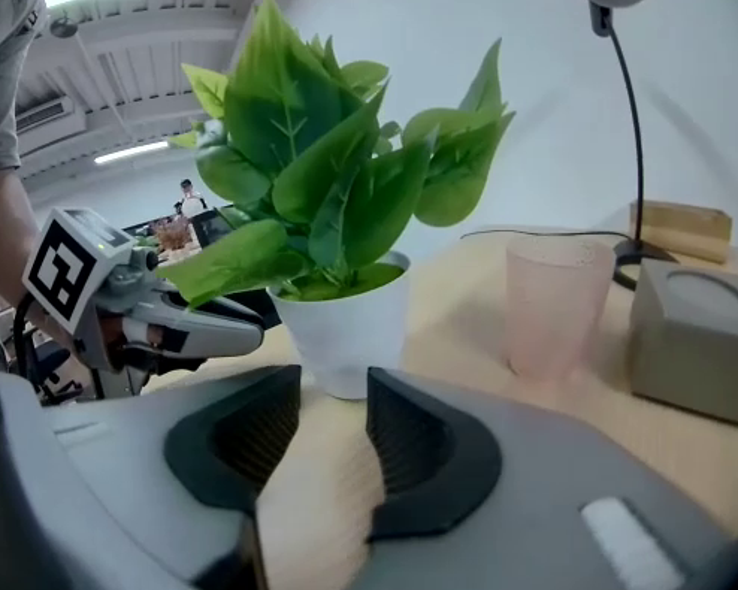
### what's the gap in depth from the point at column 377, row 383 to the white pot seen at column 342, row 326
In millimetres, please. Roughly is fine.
Depth difference is 32 mm.

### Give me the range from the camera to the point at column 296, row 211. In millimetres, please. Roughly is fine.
About 120 mm.

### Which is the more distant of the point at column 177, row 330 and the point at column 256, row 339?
That would be the point at column 256, row 339.

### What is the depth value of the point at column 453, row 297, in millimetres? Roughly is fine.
I'd estimate 308 mm.

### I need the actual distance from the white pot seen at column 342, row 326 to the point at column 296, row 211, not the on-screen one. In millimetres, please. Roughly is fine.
Approximately 75 mm.

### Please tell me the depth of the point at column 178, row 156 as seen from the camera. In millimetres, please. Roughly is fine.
Approximately 2945 mm.

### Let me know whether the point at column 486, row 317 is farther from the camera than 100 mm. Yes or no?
yes

